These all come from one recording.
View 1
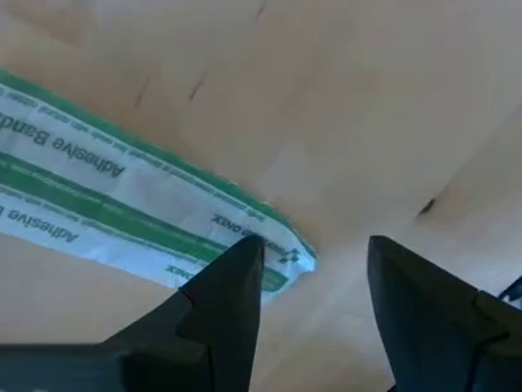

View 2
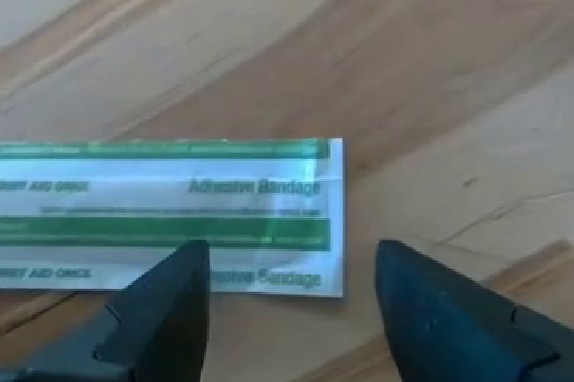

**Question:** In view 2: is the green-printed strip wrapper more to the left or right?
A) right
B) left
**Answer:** B

